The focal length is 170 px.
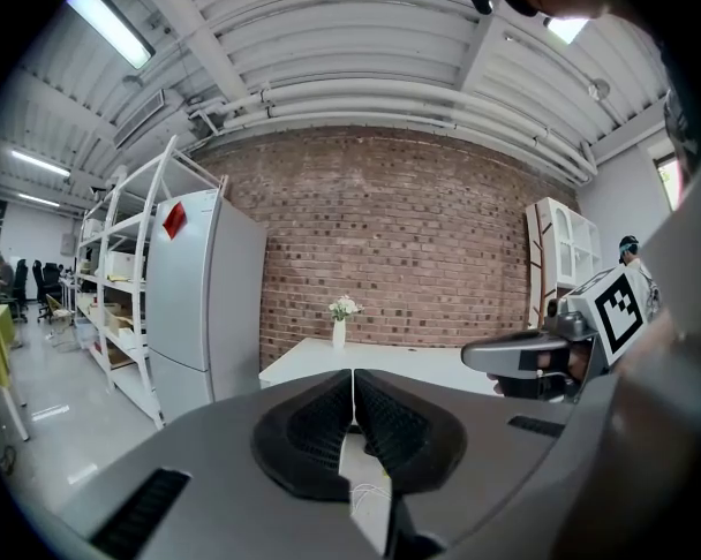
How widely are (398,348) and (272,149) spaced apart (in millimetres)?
2007

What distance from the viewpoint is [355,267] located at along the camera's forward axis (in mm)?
1222

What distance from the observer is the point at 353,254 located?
1229 mm

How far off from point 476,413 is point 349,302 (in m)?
0.987

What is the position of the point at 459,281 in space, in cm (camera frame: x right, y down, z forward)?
(80.8, 0.8, 117.0)

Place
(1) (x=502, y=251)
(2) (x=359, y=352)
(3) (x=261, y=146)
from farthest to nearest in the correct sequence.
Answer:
1. (3) (x=261, y=146)
2. (1) (x=502, y=251)
3. (2) (x=359, y=352)

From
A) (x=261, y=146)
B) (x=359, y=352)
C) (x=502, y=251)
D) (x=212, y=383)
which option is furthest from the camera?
(x=261, y=146)

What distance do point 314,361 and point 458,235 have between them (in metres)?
1.312

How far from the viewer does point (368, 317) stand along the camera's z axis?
1199 mm

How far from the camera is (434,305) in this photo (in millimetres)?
1173

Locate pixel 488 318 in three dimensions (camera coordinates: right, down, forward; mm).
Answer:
(1083, 297, 1140)

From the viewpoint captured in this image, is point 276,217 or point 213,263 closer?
point 213,263

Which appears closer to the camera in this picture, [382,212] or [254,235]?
[254,235]

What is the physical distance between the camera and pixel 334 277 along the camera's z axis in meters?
1.228

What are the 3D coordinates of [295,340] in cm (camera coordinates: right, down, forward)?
(-40.8, 44.8, 122.2)

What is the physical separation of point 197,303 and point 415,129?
80.65 inches

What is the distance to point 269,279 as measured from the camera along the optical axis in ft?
4.135

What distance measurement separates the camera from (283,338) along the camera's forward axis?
123.0 centimetres

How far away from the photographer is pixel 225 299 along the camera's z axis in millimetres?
812

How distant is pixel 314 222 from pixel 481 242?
1310 mm

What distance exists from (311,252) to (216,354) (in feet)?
2.883

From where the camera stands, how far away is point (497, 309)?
113.8 cm
